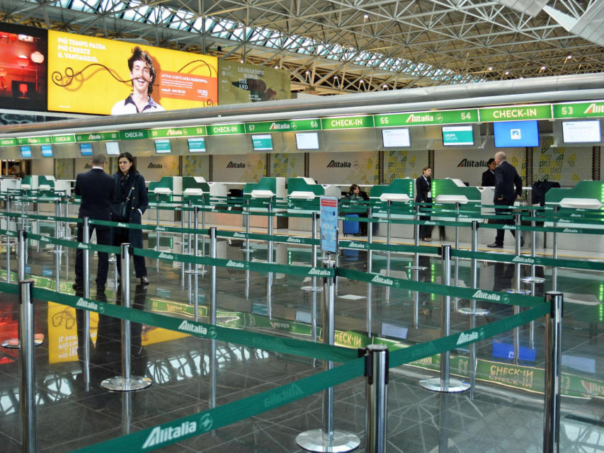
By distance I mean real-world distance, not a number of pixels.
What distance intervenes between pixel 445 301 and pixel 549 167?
1151 centimetres

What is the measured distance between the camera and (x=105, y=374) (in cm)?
484

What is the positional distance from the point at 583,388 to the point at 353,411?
5.47 feet

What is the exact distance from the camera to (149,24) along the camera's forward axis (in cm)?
2858

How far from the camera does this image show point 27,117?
34.7m

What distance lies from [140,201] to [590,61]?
3195 centimetres

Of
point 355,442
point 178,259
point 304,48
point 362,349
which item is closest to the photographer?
point 362,349

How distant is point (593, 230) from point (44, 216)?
22.8 feet

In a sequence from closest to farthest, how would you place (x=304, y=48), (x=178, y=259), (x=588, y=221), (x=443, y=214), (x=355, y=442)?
(x=355, y=442) < (x=178, y=259) < (x=588, y=221) < (x=443, y=214) < (x=304, y=48)

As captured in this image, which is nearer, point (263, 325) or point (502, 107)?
point (263, 325)

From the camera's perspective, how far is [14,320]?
6.71m

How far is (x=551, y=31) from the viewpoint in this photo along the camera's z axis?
2822 cm

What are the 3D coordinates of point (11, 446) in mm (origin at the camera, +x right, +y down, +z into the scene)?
(-1556, 1178, 3570)

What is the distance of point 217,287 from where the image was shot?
29.2 ft

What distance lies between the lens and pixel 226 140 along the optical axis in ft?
62.2

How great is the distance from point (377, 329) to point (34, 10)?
82.1 feet

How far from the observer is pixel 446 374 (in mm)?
4585

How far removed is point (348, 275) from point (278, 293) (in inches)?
162

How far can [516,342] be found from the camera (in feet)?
19.0

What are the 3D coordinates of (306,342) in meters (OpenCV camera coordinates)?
(0.02, 0.43, 2.47)

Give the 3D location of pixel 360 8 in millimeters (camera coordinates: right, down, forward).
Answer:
(2050, -7711, 23350)

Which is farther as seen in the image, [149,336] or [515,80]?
[515,80]

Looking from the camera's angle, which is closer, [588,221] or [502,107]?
[588,221]
